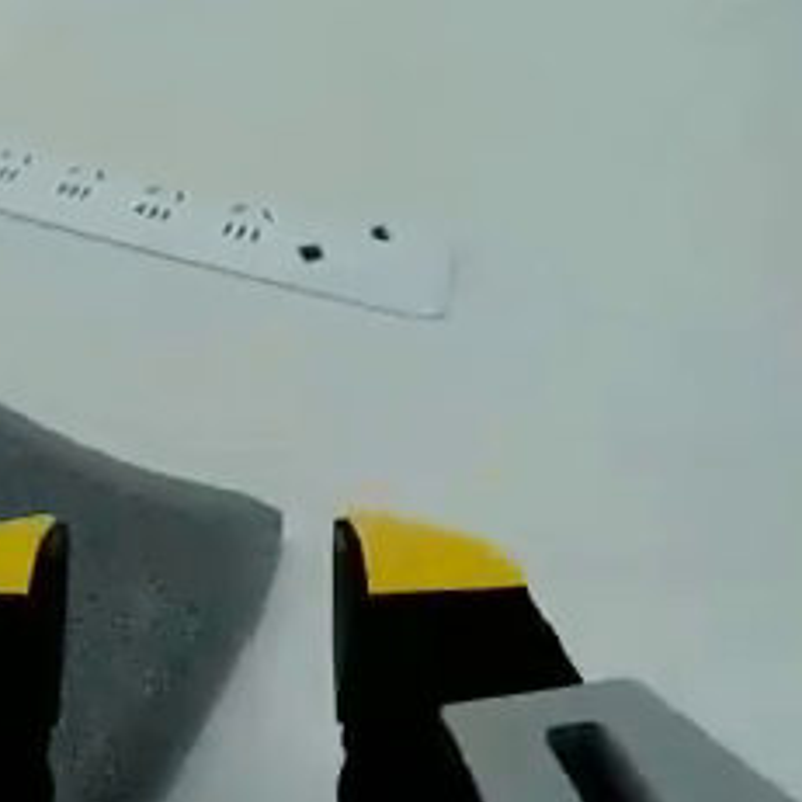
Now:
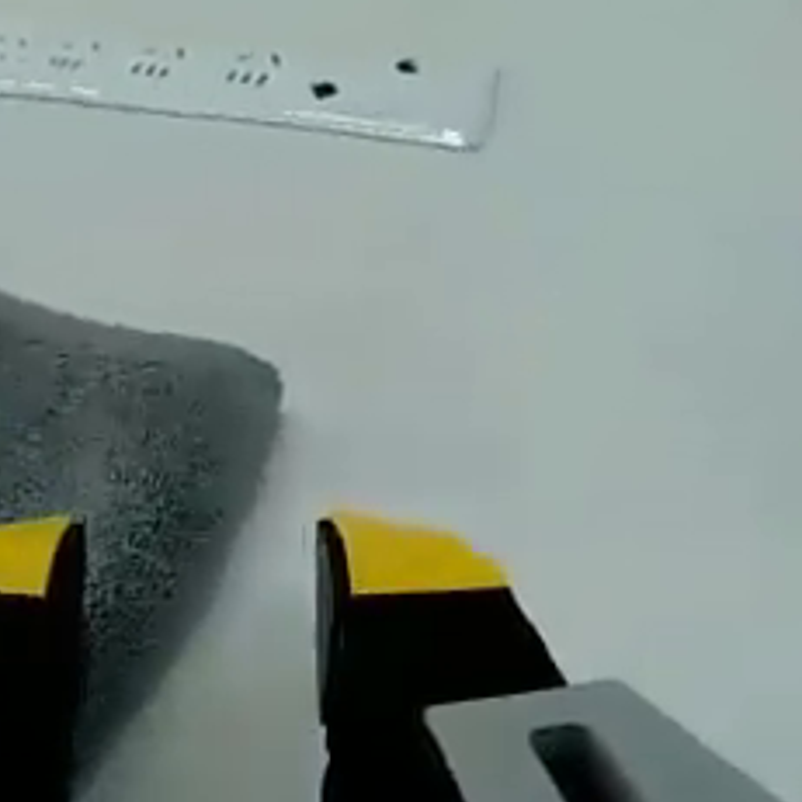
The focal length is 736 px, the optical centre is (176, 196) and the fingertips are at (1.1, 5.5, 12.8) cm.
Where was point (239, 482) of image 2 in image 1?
[250, 605]
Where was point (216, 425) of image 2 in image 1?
[232, 559]
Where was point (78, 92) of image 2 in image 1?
[87, 224]
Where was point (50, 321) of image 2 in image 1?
[74, 453]
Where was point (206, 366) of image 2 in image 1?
[218, 512]
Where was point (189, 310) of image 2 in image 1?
[201, 456]
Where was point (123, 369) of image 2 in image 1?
[142, 506]
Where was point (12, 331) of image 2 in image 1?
[40, 460]
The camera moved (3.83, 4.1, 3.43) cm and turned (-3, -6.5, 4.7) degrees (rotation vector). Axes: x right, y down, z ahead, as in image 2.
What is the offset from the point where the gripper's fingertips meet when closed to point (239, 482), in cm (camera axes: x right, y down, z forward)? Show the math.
Same point in image 1: (250, 605)
Lens distortion: too large to triangulate
Estimated depth ~ 15.8 cm
Right of the camera ~ 1.4 cm
Down from the camera ~ 6.5 cm
Offset = (right, down, depth) - fingertips = (1.4, 6.5, 15.8) - (1.1, 5.5, 12.8) = (0.3, 1.0, 3.0) cm
Between the fingers? no
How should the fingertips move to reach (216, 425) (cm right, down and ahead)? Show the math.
Same point in image 1: (232, 559)
Lens distortion: noticeable, but triangulation still works here
Corrected for the turn = (232, 559) rotated by (3, 6.5, -4.7) degrees = (343, 509)
Shift in x = 343 - 216 = 127 px
Pixels from centre = 343 - 176 = 167 px
Depth = (focal length * move right - pixels from centre * move ahead) / shift = (736 * 3.83 - 167 * 3.43) / 127 = (2818.88 - 572.81) / 127 = 2246.07 / 127 = 17.7 cm
Right of the camera ~ 1.0 cm
Down from the camera ~ 5.7 cm
Offset = (right, down, depth) - fingertips = (1.0, 5.7, 17.7) - (1.1, 5.5, 12.8) = (-0.1, 0.2, 4.9) cm
Between the fingers? no
